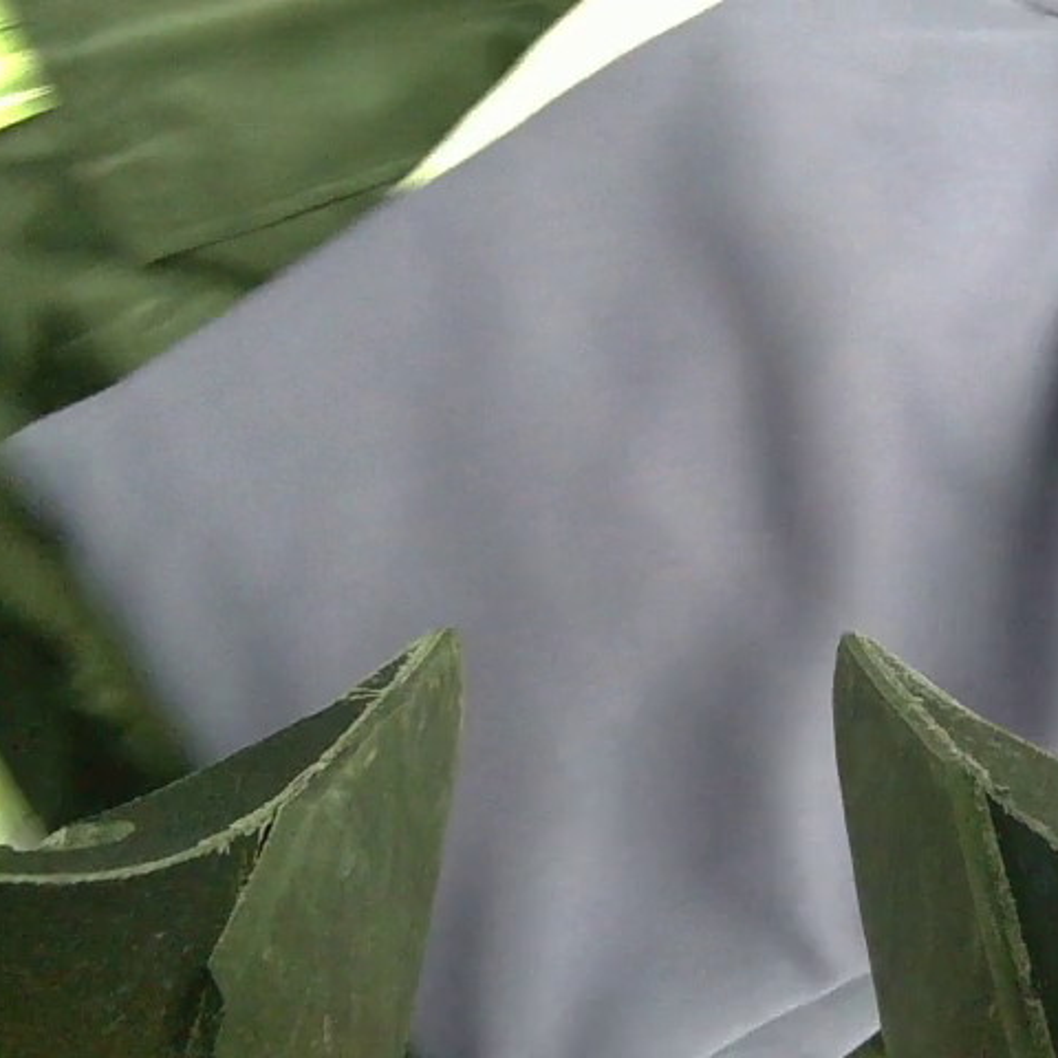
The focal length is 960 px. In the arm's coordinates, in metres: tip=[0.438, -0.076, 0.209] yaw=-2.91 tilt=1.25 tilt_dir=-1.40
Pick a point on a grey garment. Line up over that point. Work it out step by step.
Grey garment: pixel (759, 375)
Going straight down, the gripper lands at: (591, 724)
Offset right in the picture ≈ 0.034 m
Offset up in the picture ≈ 0.078 m
Picture right, in the arm's axes = (cos(yaw), sin(yaw)) = (cos(-2.91), sin(-2.91)) = (-0.973, -0.230)
Picture up, in the arm's axes = (-sin(yaw), cos(yaw)) = (0.230, -0.973)
Move = offset right × picture right + offset up × picture up = 0.034 × (-0.973, -0.230) + 0.078 × (0.230, -0.973) = (-0.015, -0.084) m
Target = tip + move = (0.438, -0.076) + (-0.015, -0.084) = (0.423, -0.160) m
Distance to move = √((-0.015)² + (-0.084)²) = 0.085 m
Lined up before the move (within 0.02 m)? 0.085 ≥ 0.02, so no
